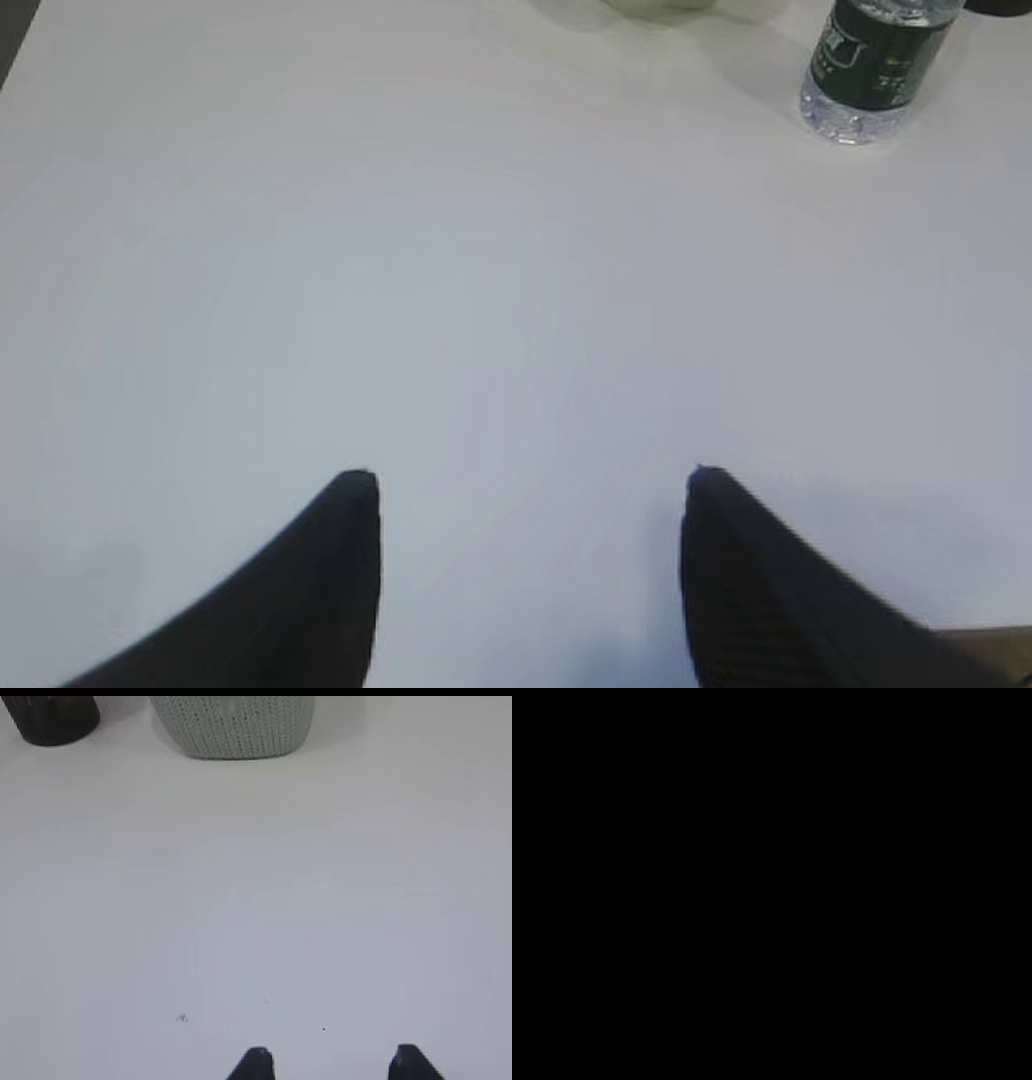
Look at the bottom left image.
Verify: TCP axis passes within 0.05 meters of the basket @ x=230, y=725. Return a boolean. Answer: false
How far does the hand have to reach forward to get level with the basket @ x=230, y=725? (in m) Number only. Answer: 0.423
